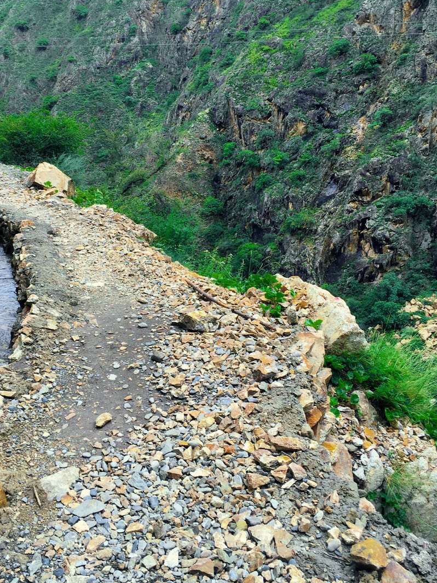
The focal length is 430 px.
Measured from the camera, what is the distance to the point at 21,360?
3.98 metres

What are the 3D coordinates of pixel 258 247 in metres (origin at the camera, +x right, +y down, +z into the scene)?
(2.43, -2.74, 26.57)

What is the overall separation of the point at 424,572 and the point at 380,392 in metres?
2.05

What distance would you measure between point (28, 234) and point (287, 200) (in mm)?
21071

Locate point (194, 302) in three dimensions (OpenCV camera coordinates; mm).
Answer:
(-282, 117, 4936)

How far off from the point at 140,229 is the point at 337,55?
26065mm

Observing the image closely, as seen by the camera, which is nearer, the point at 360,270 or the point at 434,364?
the point at 434,364

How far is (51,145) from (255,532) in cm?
1449

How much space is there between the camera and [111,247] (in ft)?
22.2

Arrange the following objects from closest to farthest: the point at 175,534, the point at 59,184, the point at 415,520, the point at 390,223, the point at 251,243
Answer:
1. the point at 175,534
2. the point at 415,520
3. the point at 59,184
4. the point at 390,223
5. the point at 251,243

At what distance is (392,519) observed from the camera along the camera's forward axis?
355 centimetres

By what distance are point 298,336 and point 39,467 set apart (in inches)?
98.4

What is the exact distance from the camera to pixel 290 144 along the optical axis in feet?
91.5

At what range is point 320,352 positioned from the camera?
4.12 meters

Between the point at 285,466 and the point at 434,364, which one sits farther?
the point at 434,364

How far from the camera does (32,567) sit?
225 cm

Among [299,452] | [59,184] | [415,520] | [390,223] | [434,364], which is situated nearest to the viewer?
[299,452]

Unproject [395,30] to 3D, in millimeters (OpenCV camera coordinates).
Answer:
(10585, -15635, 25508)

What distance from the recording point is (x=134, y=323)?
4.67m

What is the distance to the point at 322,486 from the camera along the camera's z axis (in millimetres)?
2806

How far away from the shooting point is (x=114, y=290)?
5.45m

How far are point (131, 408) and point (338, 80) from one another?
29.0 metres
